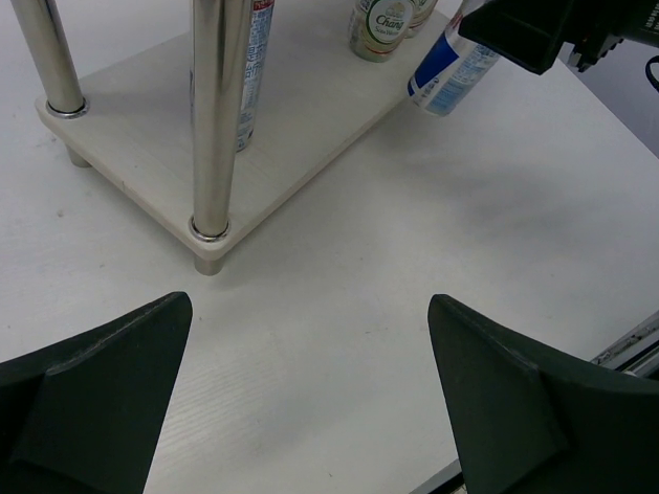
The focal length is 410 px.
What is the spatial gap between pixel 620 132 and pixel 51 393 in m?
0.82

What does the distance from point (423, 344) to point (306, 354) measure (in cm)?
11.1

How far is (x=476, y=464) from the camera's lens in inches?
4.10

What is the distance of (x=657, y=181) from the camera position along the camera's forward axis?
62.1cm

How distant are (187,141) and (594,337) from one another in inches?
17.81

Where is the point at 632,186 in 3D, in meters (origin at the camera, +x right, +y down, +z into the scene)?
(0.442, -0.088, 0.597)

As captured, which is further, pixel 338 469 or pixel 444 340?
pixel 338 469

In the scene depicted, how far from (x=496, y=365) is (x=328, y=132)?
328mm

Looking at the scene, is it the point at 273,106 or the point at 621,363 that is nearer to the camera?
the point at 273,106

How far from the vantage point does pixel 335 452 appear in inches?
12.16

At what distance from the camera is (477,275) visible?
0.43 metres

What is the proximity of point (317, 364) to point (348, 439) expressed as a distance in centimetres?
6.2

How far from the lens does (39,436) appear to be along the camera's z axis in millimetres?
70

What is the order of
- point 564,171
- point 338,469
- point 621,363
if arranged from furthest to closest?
point 564,171 > point 621,363 > point 338,469

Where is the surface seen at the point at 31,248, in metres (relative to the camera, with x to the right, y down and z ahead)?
(-0.241, 0.001, 0.324)

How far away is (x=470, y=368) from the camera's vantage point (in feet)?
0.35

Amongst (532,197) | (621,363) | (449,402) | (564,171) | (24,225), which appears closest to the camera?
(449,402)

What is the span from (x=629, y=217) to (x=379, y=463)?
1.610 ft

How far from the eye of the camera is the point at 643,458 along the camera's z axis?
0.177ft

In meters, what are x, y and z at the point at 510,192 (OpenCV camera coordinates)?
(0.228, -0.069, 0.516)

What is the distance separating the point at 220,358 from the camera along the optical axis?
1.054 feet

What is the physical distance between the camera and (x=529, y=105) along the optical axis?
2.071 feet

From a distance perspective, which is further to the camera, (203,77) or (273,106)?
(273,106)
